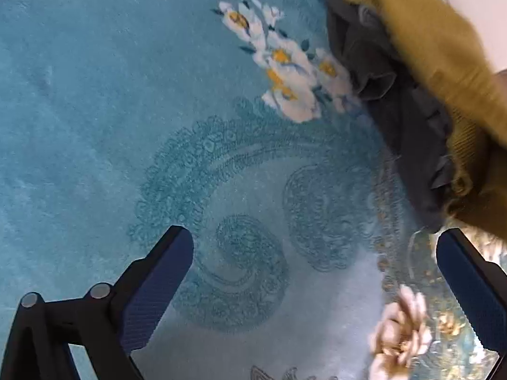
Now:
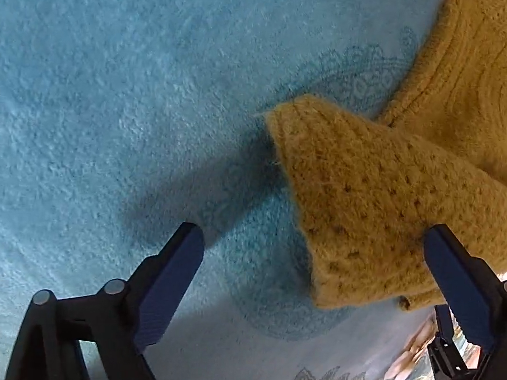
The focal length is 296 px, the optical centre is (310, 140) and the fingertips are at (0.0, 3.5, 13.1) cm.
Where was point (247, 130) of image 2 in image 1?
[142, 182]
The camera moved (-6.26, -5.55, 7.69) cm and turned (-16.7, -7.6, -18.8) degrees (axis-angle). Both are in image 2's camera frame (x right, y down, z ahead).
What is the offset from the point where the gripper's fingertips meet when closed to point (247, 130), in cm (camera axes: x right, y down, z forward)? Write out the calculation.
Match in image 1: (142, 182)
Lens distortion: large, but it has little effect on this depth
With the camera's turn undone = (142, 182) rotated by (16.7, 7.6, 18.8) degrees = (196, 48)
Disparity in y = 48 - 130 = -82 px
Pixels from centre = 48 - 140 = -92 px
Depth = (focal length * move down - pixels from centre * move ahead) / disparity = (296 * (-5.55) - (-92) * 7.69) / (-82) = (-1642.8 - (-707.48)) / (-82) = -935.32 / (-82) = 11.4 cm
Right of the camera = (x - centre x) * depth / focal length = (247 - 310) * 11.4 / 296 = -2.4 cm
Down from the camera = (y - centre y) * depth / focal length = (130 - 140) * 11.4 / 296 = -0.4 cm
Offset = (right, down, depth) - fingertips = (-2.4, -0.4, 11.4) - (0.0, 3.5, 13.1) = (-2.4, -3.9, -1.7) cm
Between the fingers? no
